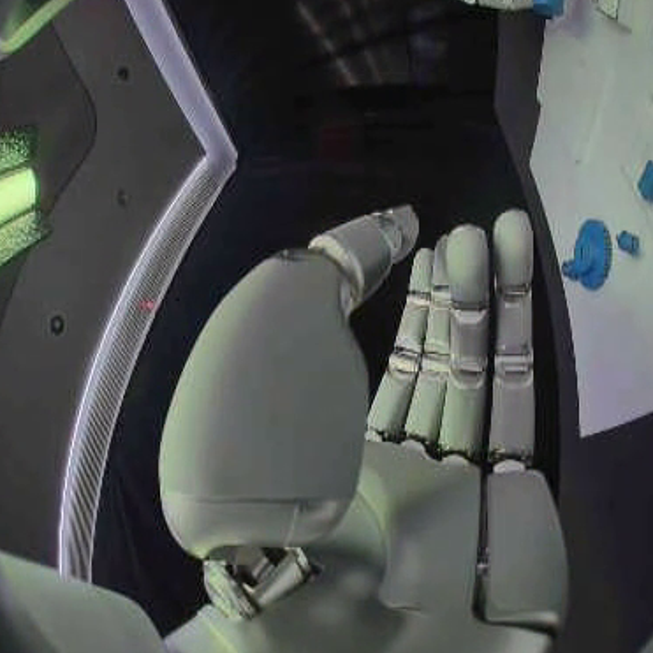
1. what's the real distance pixel column 162, row 254 to pixel column 203, row 226
About 1 ft.
2. Range to pixel column 203, row 226?
About 5 ft.
3. Find the depth of pixel column 162, row 254.
About 4 ft.
4. the camera and pixel column 187, row 254 more than 7 ft apart? (Y/N)
N.
5. Along the viewing direction, how far away is pixel column 219, row 220?
About 5 ft.
6. Find the depth of pixel column 166, row 296.
About 5 ft.
7. Of the two, pixel column 183, row 74 and pixel column 562, row 220, which one is farther back?
Pixel column 183, row 74.
